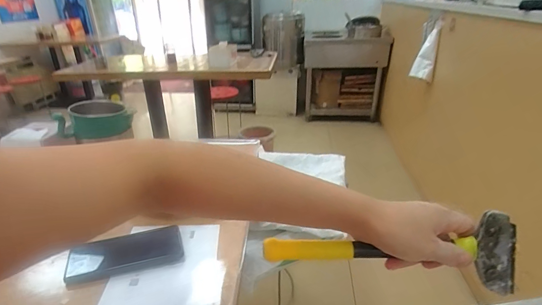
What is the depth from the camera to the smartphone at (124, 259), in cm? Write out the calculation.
Opposite edges: (65, 267), (182, 242)
Physical span across the line of sight ≈ 18.0 cm
Span in pixels = √((182 - 65)² + (267 - 242)²) = 120 px
Focal length ≈ 340 px
Distance = focal length × physical span / span in pixels = 340 × 18.0 / 120 = 51.0 cm
